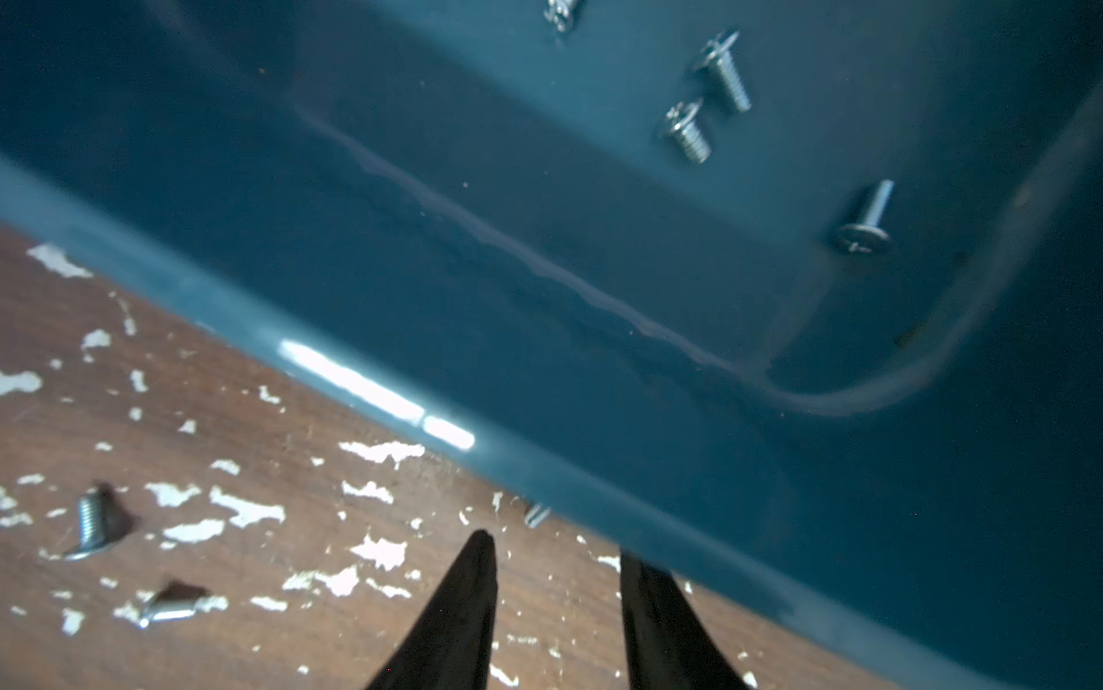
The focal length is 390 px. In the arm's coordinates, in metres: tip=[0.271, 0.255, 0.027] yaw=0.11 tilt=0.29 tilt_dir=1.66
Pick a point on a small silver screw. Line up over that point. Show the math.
Small silver screw: pixel (565, 22)
Going straight down, the gripper lands at: (556, 504)
Offset right in the picture: about 0.001 m
Offset up in the picture: about 0.117 m
Picture right, in the arm's axes = (cos(yaw), sin(yaw)) = (cos(0.11), sin(0.11)) = (0.994, 0.110)
Picture up, in the arm's axes = (-sin(yaw), cos(yaw)) = (-0.110, 0.994)
Move = offset right * picture right + offset up * picture up = 0.001 * (0.994, 0.110) + 0.117 * (-0.110, 0.994) = (-0.012, 0.116) m
Target = tip + move = (0.271, 0.255) + (-0.012, 0.116) = (0.259, 0.371) m
Distance to move = sqrt((-0.012)^2 + 0.116^2) = 0.117 m
Lined up to begin with (within 0.02 m)? 0.117 >= 0.02, so no
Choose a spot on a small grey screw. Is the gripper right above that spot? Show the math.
Small grey screw: pixel (679, 123)
Going straight down, the gripper lands at: (556, 504)
Offset right in the picture: about 0.029 m
Offset up in the picture: about 0.096 m
Picture right, in the arm's axes = (cos(yaw), sin(yaw)) = (cos(0.11), sin(0.11)) = (0.994, 0.110)
Picture up, in the arm's axes = (-sin(yaw), cos(yaw)) = (-0.110, 0.994)
Move = offset right * picture right + offset up * picture up = 0.029 * (0.994, 0.110) + 0.096 * (-0.110, 0.994) = (0.018, 0.099) m
Target = tip + move = (0.271, 0.255) + (0.018, 0.099) = (0.289, 0.354) m
Distance to move = sqrt(0.018^2 + 0.099^2) = 0.101 m
Lined up (within 0.02 m)? 0.101 >= 0.02, so no
